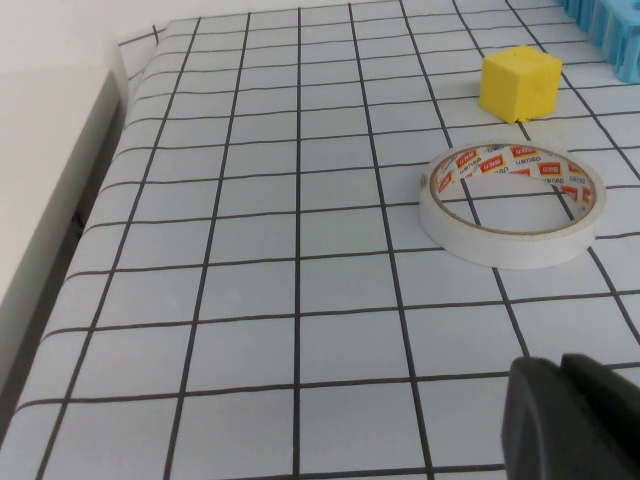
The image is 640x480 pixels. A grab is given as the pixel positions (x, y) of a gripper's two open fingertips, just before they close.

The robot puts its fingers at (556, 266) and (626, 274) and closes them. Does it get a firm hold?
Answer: No

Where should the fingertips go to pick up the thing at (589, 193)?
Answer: [[558, 212], [622, 220]]

